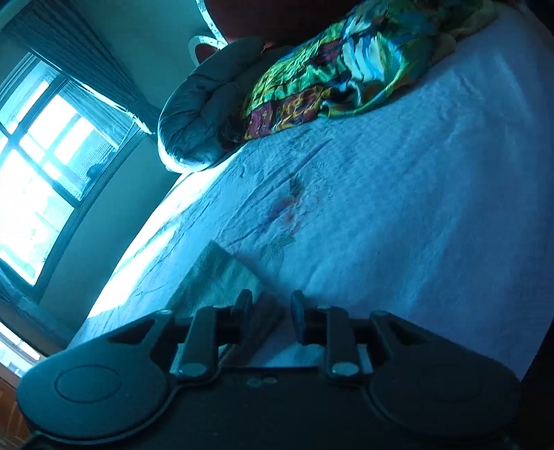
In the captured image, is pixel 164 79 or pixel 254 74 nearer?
pixel 254 74

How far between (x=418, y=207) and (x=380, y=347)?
0.342 ft

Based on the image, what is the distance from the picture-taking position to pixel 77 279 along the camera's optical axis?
1.417m

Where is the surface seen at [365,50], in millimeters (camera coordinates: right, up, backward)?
(120, 241, -253)

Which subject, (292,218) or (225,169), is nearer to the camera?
(292,218)

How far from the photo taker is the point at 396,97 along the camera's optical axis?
225 millimetres

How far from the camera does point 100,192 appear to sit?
1.465 m

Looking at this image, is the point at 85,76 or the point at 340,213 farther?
the point at 85,76

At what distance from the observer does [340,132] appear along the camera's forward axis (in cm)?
27.9

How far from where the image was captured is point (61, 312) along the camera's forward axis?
136.2cm

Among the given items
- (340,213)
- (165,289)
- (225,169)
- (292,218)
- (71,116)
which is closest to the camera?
(340,213)

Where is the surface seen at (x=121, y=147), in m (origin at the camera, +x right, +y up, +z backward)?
(-1.090, 0.646, -1.562)

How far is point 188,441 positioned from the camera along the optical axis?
0.035 meters

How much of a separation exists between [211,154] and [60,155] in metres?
2.426

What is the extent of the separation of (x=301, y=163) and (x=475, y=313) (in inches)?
9.96

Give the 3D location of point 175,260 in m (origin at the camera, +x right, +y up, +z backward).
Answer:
(-0.158, -0.040, -0.402)

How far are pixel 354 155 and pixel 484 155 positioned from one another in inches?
5.03

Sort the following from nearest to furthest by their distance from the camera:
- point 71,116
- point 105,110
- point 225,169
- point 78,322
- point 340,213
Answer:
1. point 340,213
2. point 225,169
3. point 78,322
4. point 105,110
5. point 71,116

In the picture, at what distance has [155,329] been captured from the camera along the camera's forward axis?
0.074 m

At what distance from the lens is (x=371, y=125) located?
0.776 ft

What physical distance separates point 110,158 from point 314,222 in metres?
1.927

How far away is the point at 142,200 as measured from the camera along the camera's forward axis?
1592 mm

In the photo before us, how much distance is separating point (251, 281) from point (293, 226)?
64 millimetres
